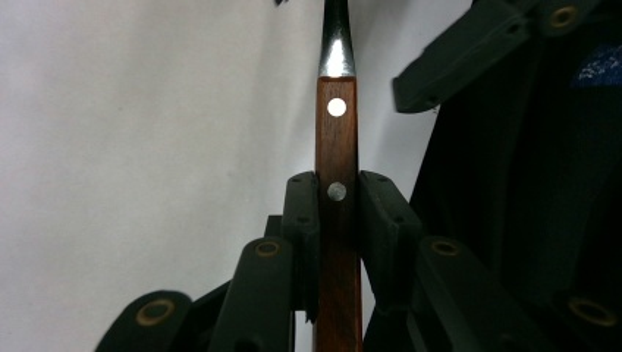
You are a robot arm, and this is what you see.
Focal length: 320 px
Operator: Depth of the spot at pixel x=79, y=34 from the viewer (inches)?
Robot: 5.5 in
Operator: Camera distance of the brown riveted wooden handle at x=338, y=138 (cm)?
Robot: 8.7 cm
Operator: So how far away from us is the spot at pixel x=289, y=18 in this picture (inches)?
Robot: 6.0 in
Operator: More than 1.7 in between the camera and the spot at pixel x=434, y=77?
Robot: yes
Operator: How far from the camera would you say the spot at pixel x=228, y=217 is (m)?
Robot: 0.149 m
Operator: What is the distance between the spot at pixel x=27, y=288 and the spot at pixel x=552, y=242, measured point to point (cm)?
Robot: 28.7 cm
